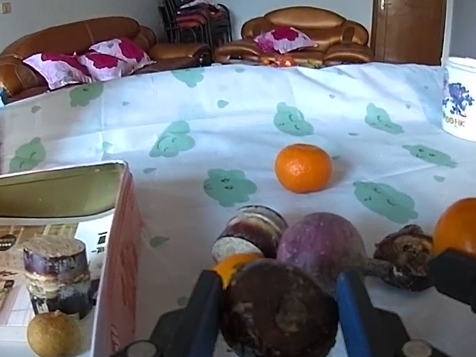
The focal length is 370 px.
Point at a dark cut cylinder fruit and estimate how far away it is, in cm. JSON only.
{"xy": [278, 321], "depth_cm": 10.4}
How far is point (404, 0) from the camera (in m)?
3.792
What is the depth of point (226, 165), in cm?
35.3
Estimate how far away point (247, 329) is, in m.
0.102
